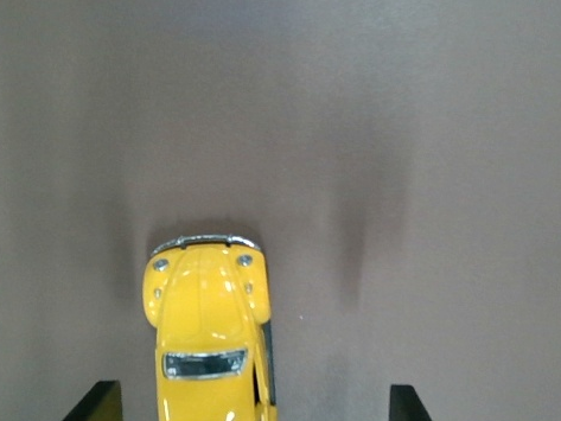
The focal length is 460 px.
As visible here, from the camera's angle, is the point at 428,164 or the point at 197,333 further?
the point at 428,164

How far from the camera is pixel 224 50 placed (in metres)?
0.171

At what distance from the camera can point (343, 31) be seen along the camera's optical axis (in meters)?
0.171

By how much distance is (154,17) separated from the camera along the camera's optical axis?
0.169 m

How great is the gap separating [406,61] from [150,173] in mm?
106

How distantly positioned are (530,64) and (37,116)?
0.187 metres

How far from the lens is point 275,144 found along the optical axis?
17.6 cm

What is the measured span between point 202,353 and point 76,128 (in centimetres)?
9.5

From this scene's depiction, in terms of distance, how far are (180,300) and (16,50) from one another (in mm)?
109

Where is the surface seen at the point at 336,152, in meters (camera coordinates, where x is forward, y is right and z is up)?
(0.177, 0.021, 0.022)

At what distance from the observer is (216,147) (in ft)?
0.576

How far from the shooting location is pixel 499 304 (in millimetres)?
186

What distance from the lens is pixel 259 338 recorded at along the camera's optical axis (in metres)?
0.167

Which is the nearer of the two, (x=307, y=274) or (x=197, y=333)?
(x=197, y=333)

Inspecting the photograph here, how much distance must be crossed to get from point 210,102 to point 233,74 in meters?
0.013

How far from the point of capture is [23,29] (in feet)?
0.553

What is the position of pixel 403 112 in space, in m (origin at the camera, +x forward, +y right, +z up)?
(0.175, 0.047, 0.037)

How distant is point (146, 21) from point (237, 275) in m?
0.098

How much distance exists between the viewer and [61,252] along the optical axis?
180 millimetres

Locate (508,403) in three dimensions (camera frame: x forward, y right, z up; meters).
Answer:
(0.192, 0.098, -0.084)
